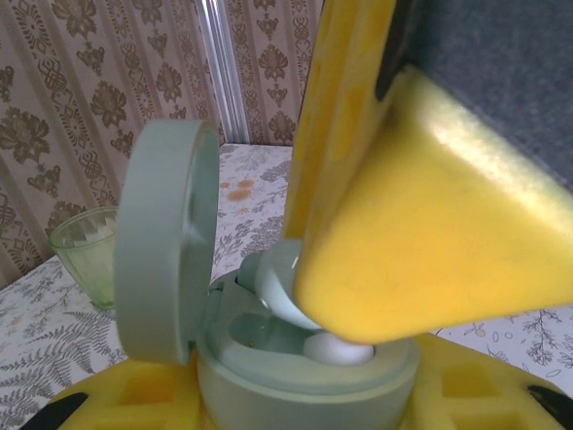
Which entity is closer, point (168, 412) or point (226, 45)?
point (168, 412)

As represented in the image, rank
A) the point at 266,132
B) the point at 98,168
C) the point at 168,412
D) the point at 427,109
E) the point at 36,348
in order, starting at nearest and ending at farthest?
the point at 427,109
the point at 168,412
the point at 36,348
the point at 98,168
the point at 266,132

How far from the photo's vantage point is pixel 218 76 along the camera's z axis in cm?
81.0

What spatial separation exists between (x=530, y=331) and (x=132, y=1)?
71.3 cm

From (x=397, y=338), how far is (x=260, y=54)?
0.804 meters

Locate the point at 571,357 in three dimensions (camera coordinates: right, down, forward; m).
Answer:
(0.229, 0.115, 0.296)

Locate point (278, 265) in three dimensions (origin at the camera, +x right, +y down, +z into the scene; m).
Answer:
(-0.001, 0.008, 0.064)

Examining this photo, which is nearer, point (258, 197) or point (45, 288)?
point (45, 288)

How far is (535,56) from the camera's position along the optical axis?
3.0 centimetres

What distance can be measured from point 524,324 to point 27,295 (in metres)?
0.545

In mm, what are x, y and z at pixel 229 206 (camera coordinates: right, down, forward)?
(-89, -13, 595)

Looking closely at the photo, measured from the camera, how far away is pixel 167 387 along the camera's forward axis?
2.61 inches

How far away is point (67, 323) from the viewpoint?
413 millimetres

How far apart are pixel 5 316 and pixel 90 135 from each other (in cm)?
28.0

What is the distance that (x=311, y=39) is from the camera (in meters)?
0.712

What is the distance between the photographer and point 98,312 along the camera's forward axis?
1.384 ft

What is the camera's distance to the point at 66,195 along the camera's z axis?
0.563m

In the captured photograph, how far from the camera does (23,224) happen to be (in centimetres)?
51.4

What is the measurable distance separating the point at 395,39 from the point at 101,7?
2.239 feet

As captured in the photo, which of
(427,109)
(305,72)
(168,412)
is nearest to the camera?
(427,109)

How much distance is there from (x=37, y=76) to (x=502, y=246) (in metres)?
0.617

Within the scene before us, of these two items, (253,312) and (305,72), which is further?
(305,72)

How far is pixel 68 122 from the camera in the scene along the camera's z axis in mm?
551
